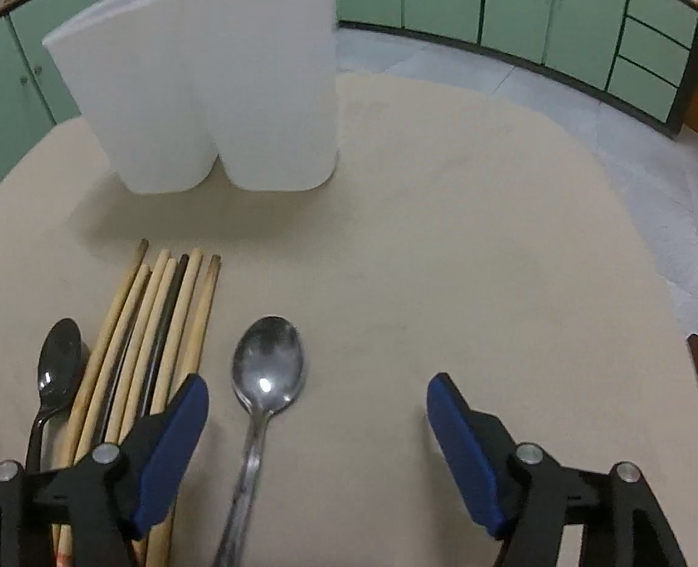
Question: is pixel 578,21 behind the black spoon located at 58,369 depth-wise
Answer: yes

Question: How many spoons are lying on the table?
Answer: There are two spoons on the table.

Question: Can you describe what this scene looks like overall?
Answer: A beige table with a curved edge holds some cutlery, a row of chopsticks and a white container with two rounded parts. Two gripper fingers with blue pads reach in from the bottom of the view. Green cabinets and a pale tiled floor are visible in the background.

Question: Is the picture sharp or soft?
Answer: Slightly soft and grainy

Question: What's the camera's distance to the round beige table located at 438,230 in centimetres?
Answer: approximately 17.7 cm

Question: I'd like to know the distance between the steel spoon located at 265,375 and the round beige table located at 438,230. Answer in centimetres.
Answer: approximately 10.5 cm

